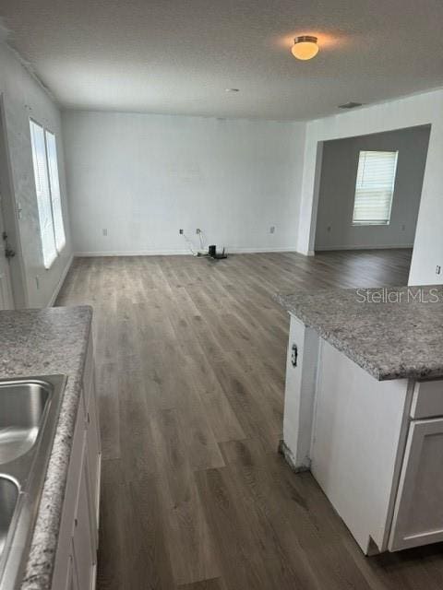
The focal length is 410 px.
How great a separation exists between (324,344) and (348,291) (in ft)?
1.45

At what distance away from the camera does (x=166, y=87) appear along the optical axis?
481 cm

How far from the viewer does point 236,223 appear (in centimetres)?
788

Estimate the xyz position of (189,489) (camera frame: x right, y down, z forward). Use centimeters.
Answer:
(-15, 94, 198)

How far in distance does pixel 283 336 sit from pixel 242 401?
4.30 ft

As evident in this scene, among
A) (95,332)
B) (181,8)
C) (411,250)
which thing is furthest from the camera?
(411,250)

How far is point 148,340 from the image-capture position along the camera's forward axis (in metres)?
3.77

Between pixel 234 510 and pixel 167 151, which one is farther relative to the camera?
pixel 167 151

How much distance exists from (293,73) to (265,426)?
338cm

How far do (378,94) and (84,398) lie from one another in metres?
5.14

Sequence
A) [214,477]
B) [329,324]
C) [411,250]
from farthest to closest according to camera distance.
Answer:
[411,250]
[214,477]
[329,324]

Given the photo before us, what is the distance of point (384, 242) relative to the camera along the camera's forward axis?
8883 millimetres

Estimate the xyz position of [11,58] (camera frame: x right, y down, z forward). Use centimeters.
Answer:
(-177, -200, 347)

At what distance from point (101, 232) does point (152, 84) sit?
323 cm

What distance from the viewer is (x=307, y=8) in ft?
8.29

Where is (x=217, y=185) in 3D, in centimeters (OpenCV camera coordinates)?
(-8, -202, 757)

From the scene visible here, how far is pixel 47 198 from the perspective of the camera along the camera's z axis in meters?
4.87

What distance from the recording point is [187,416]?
8.46 ft

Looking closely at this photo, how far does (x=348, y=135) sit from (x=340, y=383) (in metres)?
5.73

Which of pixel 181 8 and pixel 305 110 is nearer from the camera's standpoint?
pixel 181 8

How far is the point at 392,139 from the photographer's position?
824 cm

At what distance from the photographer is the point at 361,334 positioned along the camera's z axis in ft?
5.12

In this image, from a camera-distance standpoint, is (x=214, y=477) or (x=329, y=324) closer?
(x=329, y=324)
